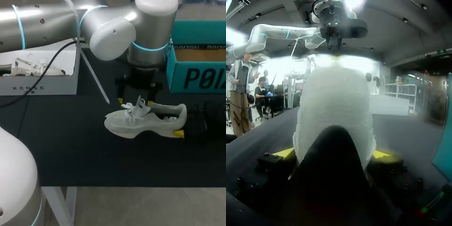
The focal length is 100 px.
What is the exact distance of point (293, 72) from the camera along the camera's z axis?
5.619ft

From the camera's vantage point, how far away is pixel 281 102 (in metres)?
2.17

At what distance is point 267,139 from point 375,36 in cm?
433.3

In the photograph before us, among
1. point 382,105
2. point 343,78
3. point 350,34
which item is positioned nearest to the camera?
point 343,78

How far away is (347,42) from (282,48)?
290.1 centimetres

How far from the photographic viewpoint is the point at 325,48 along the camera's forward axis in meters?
3.62

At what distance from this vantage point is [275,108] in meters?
2.05

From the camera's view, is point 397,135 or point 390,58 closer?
point 397,135

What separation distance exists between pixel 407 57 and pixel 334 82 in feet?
15.75

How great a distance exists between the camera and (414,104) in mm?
2765

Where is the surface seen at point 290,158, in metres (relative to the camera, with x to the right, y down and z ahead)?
(-0.047, 0.046, 0.083)

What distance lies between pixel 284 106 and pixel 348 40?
144.24 inches

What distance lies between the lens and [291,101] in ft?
6.83

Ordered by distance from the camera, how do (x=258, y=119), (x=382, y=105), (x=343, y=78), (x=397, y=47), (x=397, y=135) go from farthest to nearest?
(x=397, y=47) → (x=258, y=119) → (x=382, y=105) → (x=397, y=135) → (x=343, y=78)

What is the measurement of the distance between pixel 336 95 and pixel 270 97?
233.3 cm

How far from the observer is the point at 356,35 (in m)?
0.18

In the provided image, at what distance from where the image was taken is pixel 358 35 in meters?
0.18

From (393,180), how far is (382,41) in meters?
4.54

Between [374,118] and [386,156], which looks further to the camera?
[374,118]

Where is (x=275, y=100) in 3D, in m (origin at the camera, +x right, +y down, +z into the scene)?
(-1.499, -0.302, 1.990)

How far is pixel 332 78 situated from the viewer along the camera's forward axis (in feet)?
0.22

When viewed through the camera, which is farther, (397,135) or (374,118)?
(374,118)

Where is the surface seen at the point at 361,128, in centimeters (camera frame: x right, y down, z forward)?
(1.7, 1.2, 7.3)
